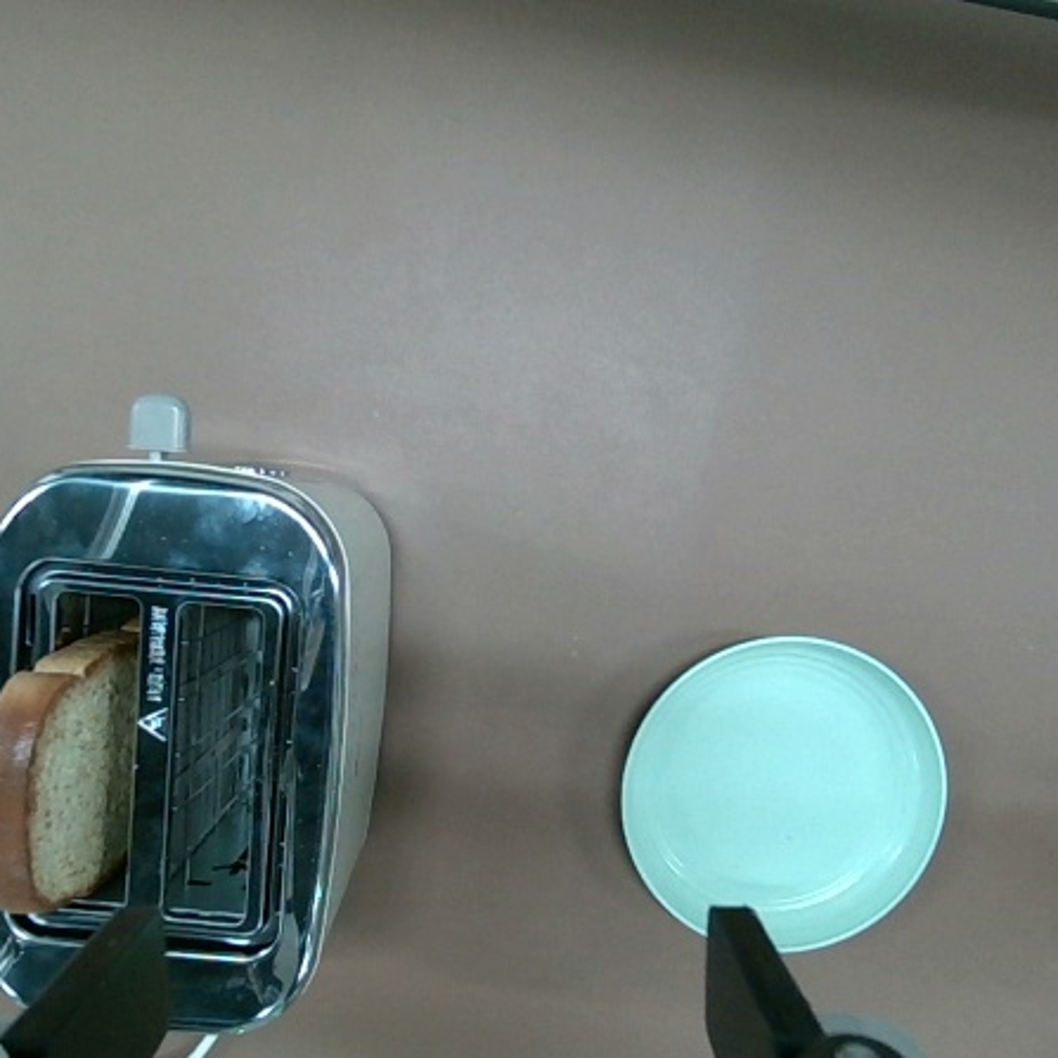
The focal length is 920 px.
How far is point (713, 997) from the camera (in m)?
0.143
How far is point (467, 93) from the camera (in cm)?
53.3
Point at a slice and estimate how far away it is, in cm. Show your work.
Pixel: (60, 734)
Opposite edges: (59, 652), (59, 905)
Span in the image = 905 − 652 = 253 px
True span ≈ 10.2 cm
Depth = focal length × true span ÷ span in the image = 920 × 10.2 ÷ 253 = 37.1 cm
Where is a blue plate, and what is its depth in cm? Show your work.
Pixel: (786, 770)
Opposite edges: (631, 755), (940, 827)
Span in the image = √((940 − 631)² + (827 − 755)²) = 317 px
True span ≈ 19.6 cm
Depth = focal length × true span ÷ span in the image = 920 × 19.6 ÷ 317 = 56.9 cm
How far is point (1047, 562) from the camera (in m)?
0.562
